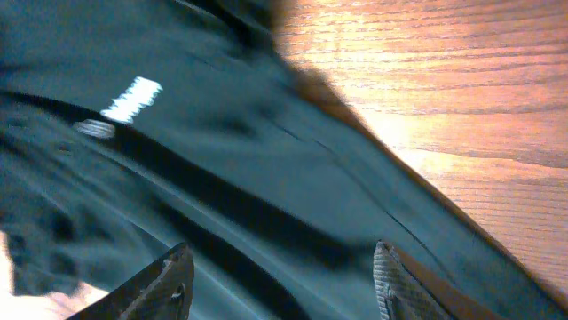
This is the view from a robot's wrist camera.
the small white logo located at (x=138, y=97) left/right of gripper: left
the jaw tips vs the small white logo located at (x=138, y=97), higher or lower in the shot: lower
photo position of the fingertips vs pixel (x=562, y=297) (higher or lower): higher
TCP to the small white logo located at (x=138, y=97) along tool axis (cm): 19.7
